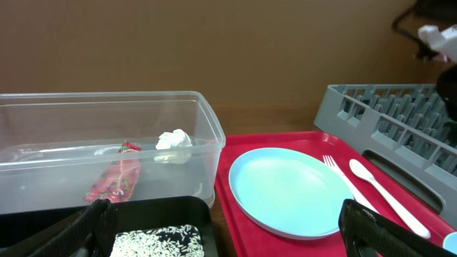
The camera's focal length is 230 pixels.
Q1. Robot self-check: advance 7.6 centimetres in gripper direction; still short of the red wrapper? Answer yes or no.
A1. yes

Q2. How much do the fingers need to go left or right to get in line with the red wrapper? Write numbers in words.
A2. left: thirteen centimetres

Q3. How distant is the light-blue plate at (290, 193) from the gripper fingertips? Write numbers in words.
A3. twenty-eight centimetres

